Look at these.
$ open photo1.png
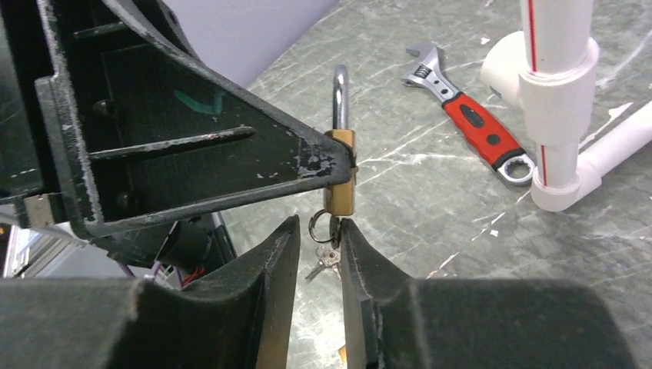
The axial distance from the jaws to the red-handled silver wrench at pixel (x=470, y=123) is 8 in.
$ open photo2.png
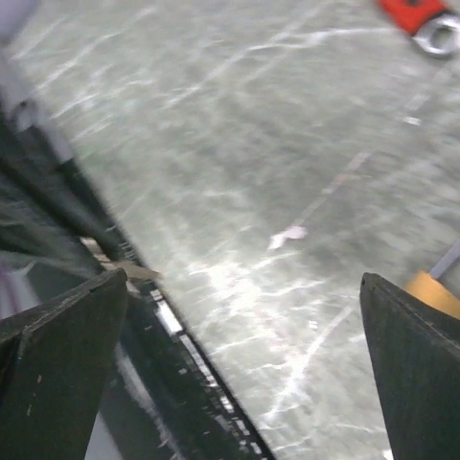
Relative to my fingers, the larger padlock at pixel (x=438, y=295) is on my right.
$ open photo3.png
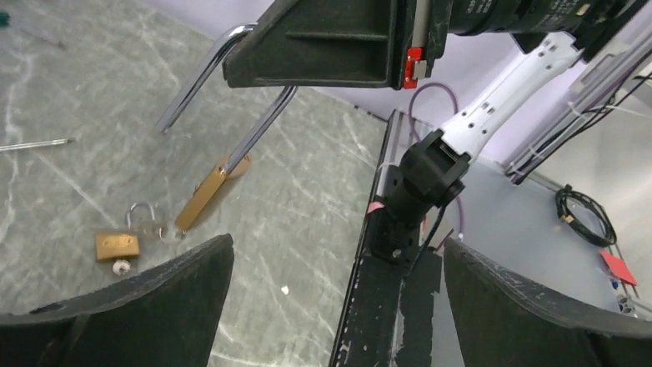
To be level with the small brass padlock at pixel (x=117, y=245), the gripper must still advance 4 in.
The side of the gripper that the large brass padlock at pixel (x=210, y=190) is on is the left.
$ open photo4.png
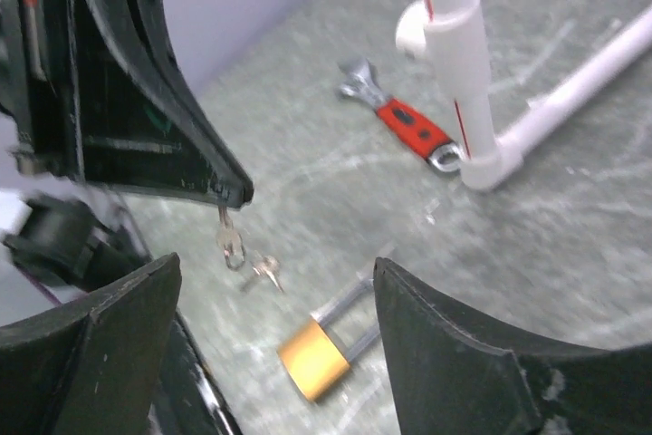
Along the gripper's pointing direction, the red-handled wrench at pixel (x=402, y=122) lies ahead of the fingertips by 11 in.
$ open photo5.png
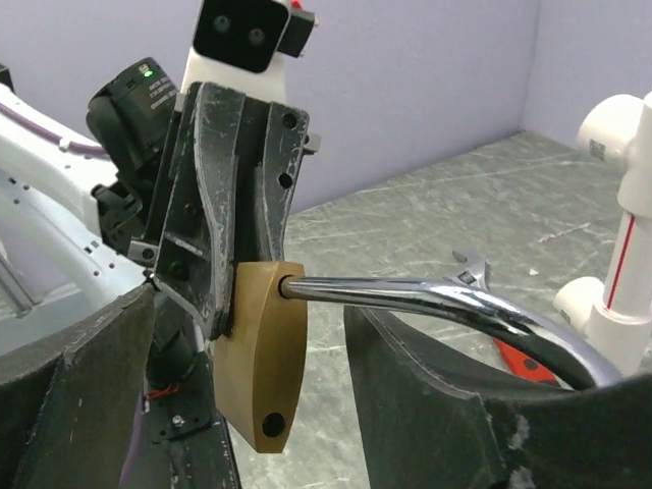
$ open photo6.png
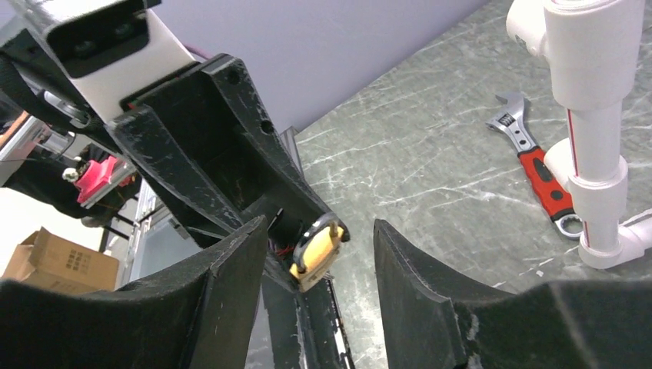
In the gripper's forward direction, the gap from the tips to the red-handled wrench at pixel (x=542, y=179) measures 8 in.
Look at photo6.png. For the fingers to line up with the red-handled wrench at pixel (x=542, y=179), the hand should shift 11 in to the right.
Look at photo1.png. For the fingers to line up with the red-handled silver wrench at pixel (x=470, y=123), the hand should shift 6 in to the right.
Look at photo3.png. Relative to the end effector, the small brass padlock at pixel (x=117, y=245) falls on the left.
